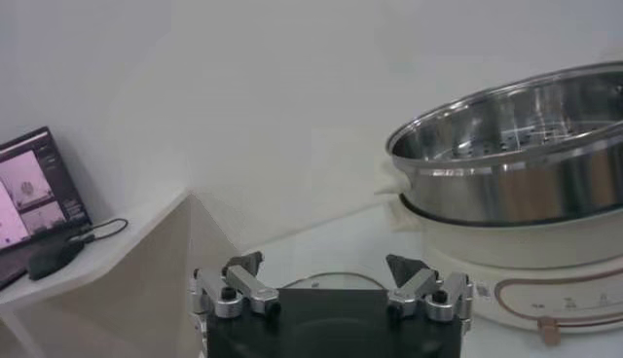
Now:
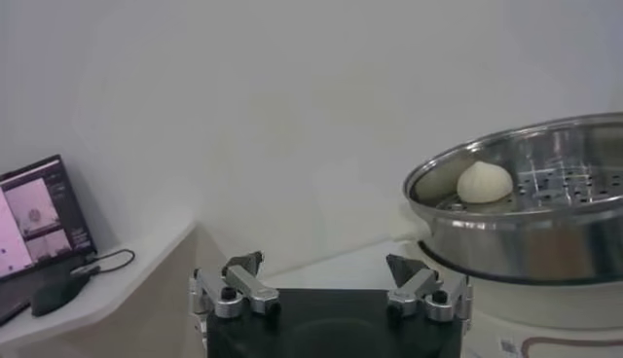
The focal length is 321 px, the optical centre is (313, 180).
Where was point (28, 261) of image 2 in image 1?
[24, 233]
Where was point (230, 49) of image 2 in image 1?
[215, 14]
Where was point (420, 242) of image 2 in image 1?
[400, 195]
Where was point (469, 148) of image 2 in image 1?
[453, 107]
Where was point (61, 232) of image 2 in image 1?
[55, 203]
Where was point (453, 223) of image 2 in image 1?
[432, 173]
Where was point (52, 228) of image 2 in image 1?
[45, 200]
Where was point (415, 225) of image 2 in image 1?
[396, 180]
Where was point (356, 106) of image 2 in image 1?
[344, 71]
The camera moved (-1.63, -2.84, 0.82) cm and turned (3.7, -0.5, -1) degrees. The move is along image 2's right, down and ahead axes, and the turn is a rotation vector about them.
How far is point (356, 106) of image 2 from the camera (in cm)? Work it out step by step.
Match in image 1: (344, 71)
Lens distortion: small
Corrected for the turn = (344, 71) rotated by (-3.7, 0.5, 1) degrees = (348, 94)
Parallax in y = 94 - 106 = -12 px
Pixels from centre = 94 - 180 = -86 px
Depth = (focal length · move down - pixels from centre · move ahead) / parallax = (321 · (-2.84) - (-86) · 0.82) / (-12) = (-911.64 - (-70.52)) / (-12) = -841.12 / (-12) = 70.1 cm
